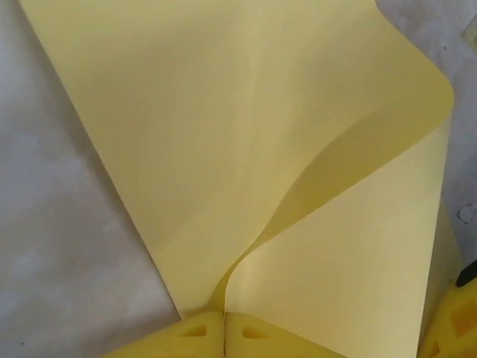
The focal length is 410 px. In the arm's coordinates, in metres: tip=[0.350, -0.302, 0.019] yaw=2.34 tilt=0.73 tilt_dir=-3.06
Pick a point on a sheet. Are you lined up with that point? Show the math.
Sheet: at (240, 92)
Going straight down, the gripper lands at: (218, 331)
Error right in the image: about 0.004 m
Error up in the image: about 0.057 m
Image right, in the arm's axes = (cos(yaw), sin(yaw)) = (cos(2.34), sin(2.34)) = (-0.696, 0.718)
Image up, in the arm's axes = (-sin(yaw), cos(yaw)) = (-0.718, -0.696)
Move = error right * image right + error up * image up = 0.004 * (-0.696, 0.718) + 0.057 * (-0.718, -0.696) = (-0.044, -0.037) m
Target = tip + move = (0.350, -0.302) + (-0.044, -0.037) = (0.306, -0.339) m
Length of the move = sqrt((-0.044)^2 + (-0.037)^2) = 0.057 m
Lined up (within 0.02 m)? 0.057 >= 0.02, so no
